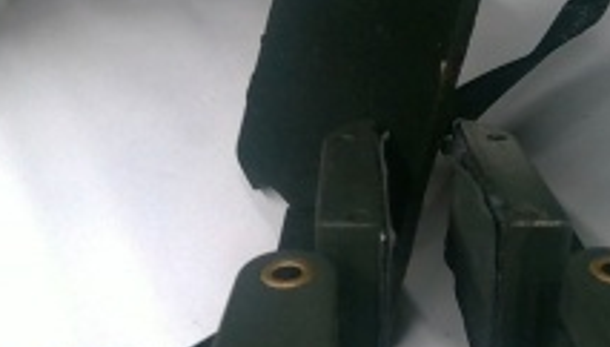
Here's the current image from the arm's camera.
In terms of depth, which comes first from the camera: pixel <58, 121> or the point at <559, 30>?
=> point at <559, 30>
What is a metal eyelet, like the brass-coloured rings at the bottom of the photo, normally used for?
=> It reinforces a hole so that something can pass through without tearing the material.
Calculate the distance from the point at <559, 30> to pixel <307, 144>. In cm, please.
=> 7.1
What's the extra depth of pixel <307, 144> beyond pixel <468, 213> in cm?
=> 3.8
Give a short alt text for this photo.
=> Dark gripper parts and a dark object against white
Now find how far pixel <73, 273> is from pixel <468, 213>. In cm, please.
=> 11.9
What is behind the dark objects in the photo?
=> A plain whitish surface
